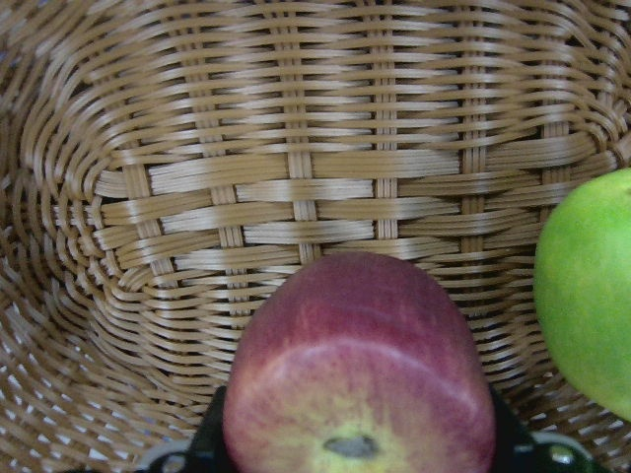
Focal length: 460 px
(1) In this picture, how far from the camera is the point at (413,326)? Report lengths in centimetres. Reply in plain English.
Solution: In camera coordinates, the point at (413,326) has a depth of 11.2 centimetres.
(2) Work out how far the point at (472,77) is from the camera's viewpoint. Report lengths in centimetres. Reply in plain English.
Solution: The estimated depth of the point at (472,77) from the camera is 17.2 centimetres.
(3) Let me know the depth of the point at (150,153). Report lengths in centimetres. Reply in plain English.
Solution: The point at (150,153) has a depth from the camera of 17.2 centimetres.
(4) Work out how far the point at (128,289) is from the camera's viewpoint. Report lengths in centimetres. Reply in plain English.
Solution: The camera is separated from the point at (128,289) by 18.2 centimetres.
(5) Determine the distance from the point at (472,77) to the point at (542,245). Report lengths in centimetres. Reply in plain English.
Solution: The Euclidean distance from the point at (472,77) to the point at (542,245) measures 6.7 centimetres.
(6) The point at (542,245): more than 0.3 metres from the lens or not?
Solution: Nope.
